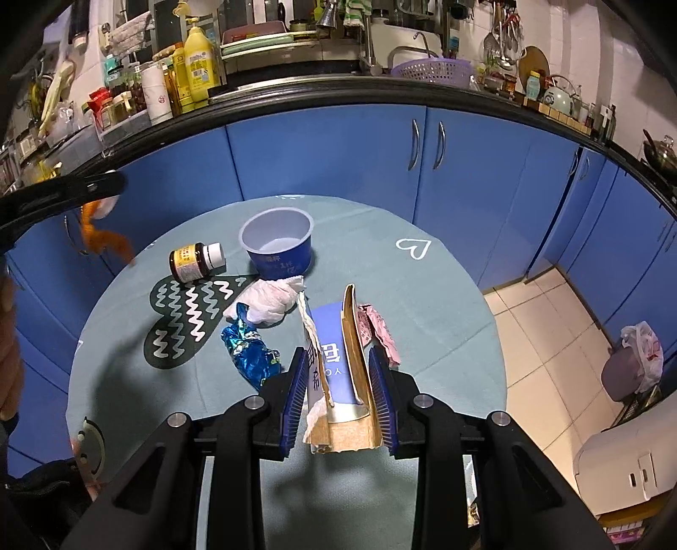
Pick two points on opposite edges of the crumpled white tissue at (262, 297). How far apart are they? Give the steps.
Physical span: about 4.8 cm
Edge pixels: (261, 279), (266, 326)
Span in the image = sqrt((266 - 261)^2 + (326 - 279)^2) = 47 px
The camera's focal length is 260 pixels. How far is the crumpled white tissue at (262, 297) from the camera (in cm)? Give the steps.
Depth = focal length * physical span / span in the image = 260 * 4.8 / 47 = 26.6 cm
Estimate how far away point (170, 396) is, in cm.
20.1
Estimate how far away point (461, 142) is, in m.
0.46
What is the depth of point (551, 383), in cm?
71.4
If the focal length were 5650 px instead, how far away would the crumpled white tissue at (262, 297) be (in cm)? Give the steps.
Depth = focal length * physical span / span in the image = 5650 * 4.8 / 47 = 577.0 cm
